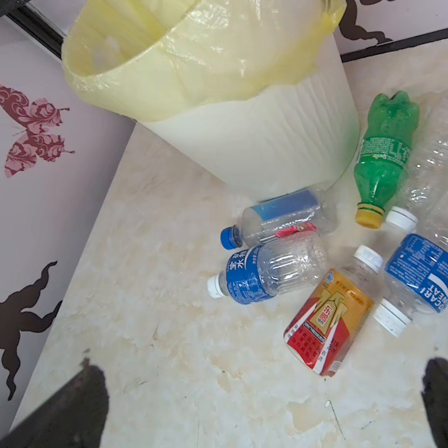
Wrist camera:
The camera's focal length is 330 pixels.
Guess how far the green bottle is from the lens. Report lengths in millimetres.
Maybe 400 mm.
Guess how far the yellow cap is from the lens. Report lengths in millimetres.
Maybe 378 mm.
i wonder if the green bottle is wider than 100 mm
no
Could you work out the distance between the yellow cap at (370, 215) and the green bottle at (392, 114)? Report lengths in millimetres.
Looks like 121 mm.
What is the true length of the green bottle, not its size in pixels? Report lengths in millimetres.
Around 165 mm long.
